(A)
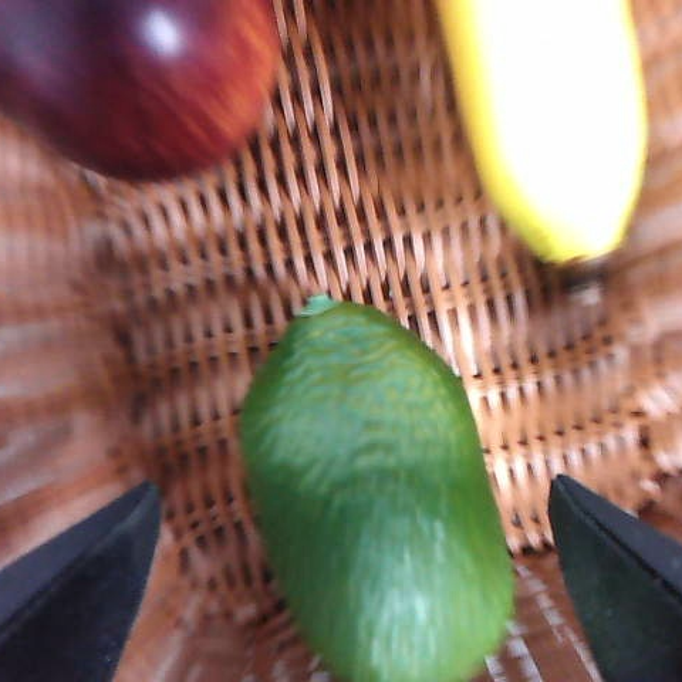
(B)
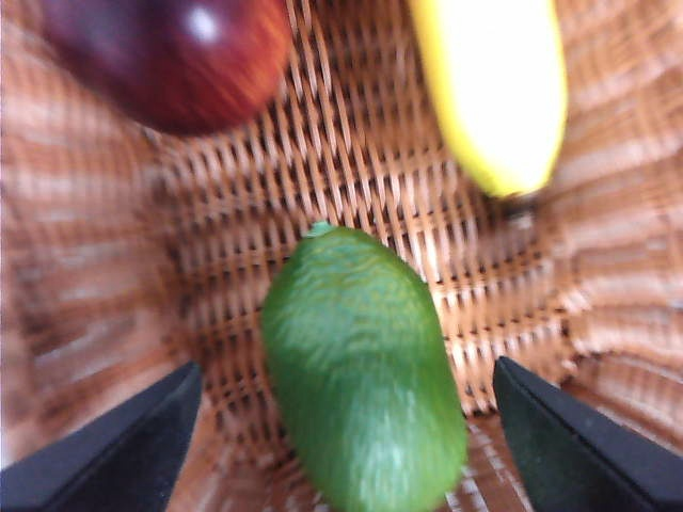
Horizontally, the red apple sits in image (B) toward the left.
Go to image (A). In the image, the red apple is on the left.
